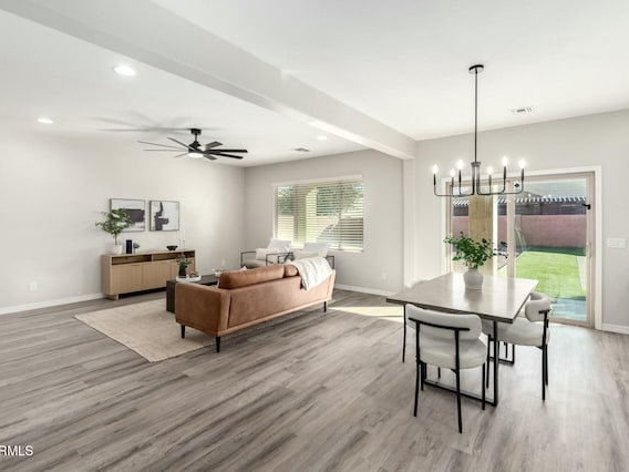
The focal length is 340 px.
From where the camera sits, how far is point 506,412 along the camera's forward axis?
252 centimetres

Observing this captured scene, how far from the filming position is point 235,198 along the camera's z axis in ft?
28.1

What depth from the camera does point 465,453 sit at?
209 centimetres

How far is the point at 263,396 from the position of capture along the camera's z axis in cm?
276

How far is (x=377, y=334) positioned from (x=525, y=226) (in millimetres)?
2792

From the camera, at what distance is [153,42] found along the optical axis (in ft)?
7.18

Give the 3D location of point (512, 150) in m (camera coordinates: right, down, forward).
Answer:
(2.86, -1.24, 4.95)

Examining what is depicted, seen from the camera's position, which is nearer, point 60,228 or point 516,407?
point 516,407

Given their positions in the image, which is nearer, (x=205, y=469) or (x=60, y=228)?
(x=205, y=469)

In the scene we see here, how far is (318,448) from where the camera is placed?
2.14 m

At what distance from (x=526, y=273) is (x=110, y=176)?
284 inches

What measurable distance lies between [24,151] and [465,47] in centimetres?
631

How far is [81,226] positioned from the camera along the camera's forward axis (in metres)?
5.92

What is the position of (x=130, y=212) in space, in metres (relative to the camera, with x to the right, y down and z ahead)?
(-3.59, -0.46, 6.52)

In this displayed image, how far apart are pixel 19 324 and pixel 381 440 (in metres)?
5.07

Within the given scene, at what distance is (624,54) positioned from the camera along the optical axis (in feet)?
9.50

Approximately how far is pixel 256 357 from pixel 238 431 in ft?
4.04

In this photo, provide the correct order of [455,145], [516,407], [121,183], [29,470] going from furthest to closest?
[121,183] → [455,145] → [516,407] → [29,470]

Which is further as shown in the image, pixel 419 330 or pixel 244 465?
pixel 419 330

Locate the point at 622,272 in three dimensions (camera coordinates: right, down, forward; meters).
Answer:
(3.84, 0.45, 4.28)

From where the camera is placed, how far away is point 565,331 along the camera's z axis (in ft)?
14.3

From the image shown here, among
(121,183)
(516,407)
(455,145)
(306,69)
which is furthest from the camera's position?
(121,183)

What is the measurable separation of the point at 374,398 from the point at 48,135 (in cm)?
629
